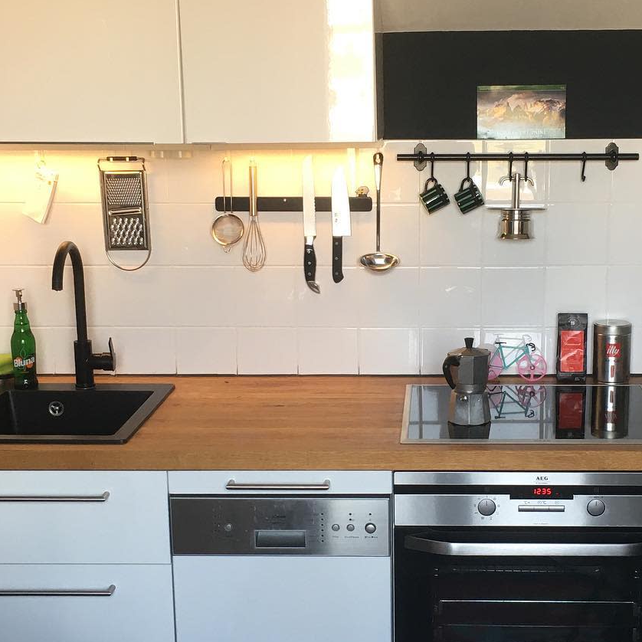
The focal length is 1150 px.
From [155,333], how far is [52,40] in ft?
2.81

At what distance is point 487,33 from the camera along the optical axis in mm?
3031

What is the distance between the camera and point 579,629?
2540mm

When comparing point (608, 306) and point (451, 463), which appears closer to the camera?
point (451, 463)

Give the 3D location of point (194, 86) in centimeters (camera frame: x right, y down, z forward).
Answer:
(-29, -55, 274)

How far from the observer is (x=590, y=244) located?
309cm

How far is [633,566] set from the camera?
250cm

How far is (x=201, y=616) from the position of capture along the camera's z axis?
8.52 ft

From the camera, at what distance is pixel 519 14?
2.96 m

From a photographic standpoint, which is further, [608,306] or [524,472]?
[608,306]

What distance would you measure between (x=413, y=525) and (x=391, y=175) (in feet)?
3.35

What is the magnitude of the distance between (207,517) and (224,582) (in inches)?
6.1

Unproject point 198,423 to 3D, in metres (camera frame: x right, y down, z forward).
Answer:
(-0.29, 0.24, 2.75)

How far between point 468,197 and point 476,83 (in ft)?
0.98

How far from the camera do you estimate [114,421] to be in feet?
10.1

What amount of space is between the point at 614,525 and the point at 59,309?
5.37 ft

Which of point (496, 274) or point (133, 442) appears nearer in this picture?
point (133, 442)

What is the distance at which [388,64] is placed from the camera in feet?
10.1

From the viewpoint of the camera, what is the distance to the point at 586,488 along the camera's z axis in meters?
2.48

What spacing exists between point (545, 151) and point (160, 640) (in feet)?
5.19

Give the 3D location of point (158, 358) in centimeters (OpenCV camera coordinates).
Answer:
(-45, 10, 324)
